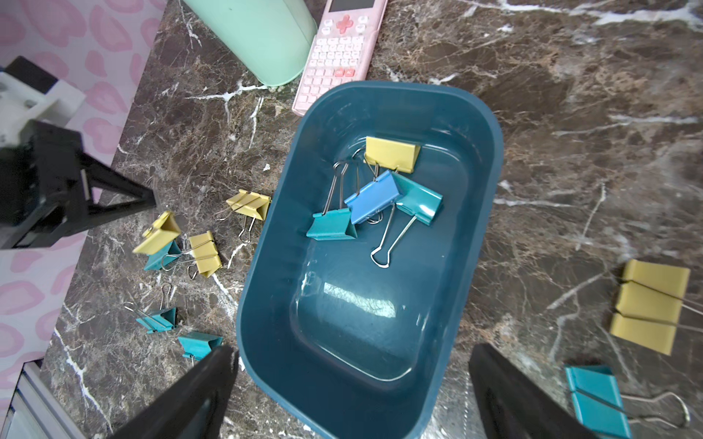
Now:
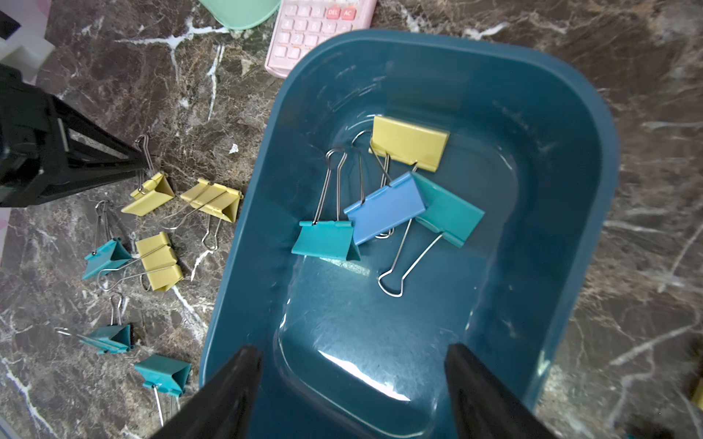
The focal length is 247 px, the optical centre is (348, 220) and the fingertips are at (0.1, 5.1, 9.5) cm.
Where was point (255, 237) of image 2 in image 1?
[279, 225]
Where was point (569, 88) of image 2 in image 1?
[478, 111]
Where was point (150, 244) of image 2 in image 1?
[198, 240]
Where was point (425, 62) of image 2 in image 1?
[398, 99]
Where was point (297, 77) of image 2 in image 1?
[312, 113]
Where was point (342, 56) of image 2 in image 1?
[341, 97]
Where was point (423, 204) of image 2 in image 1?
[398, 192]
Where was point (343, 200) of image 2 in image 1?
[345, 196]
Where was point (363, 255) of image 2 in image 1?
[359, 236]
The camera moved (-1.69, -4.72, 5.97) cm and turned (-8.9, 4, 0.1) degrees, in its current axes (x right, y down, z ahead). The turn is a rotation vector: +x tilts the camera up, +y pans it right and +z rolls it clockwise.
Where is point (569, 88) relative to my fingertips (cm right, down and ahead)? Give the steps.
Match in image 1: (478, 111)
Lens distortion: small
Corrected for the turn = (478, 111) rotated by (8.9, -4, -0.1) degrees = (466, 66)
Parallax in x = 466 - 569 = -103 px
Pixels from centre = 466 - 348 = 118 px
Depth = (focal length · move right - pixels from centre · move ahead) / parallax = (247 · (-1.69) - 118 · 5.97) / (-103) = (-417.43 - 704.46) / (-103) = -1121.89 / (-103) = 10.9 cm
Right of the camera ≈ 9.8 cm
Down from the camera ≈ -5.4 cm
Offset = (right, down, depth) - fingertips = (9.8, -5.4, 10.9) - (0.1, 5.1, 9.5) = (9.7, -10.5, 1.4) cm
Between the fingers? no
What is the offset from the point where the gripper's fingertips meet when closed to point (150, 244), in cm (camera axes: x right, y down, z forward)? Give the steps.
Match in image 1: (198, 240)
Lens distortion: small
Corrected for the turn = (198, 240) rotated by (8.9, -4, -0.1) degrees = (173, 202)
Parallax in y = 202 - 244 = -42 px
Pixels from centre = 202 - 220 = -18 px
Depth = (focal length · move down - pixels from centre · move ahead) / parallax = (247 · (-4.72) - (-18) · 5.97) / (-42) = (-1165.84 - (-107.46)) / (-42) = -1058.38 / (-42) = 25.2 cm
Right of the camera = (x - centre x) · depth / focal length = (150 - 348) · 25.2 / 247 = -20.2 cm
Down from the camera = (y - centre y) · depth / focal length = (244 - 220) · 25.2 / 247 = 2.4 cm
Offset = (right, down, depth) - fingertips = (-20.2, 2.4, 25.2) - (0.1, 5.1, 9.5) = (-20.3, -2.7, 15.7) cm
Between the fingers? no
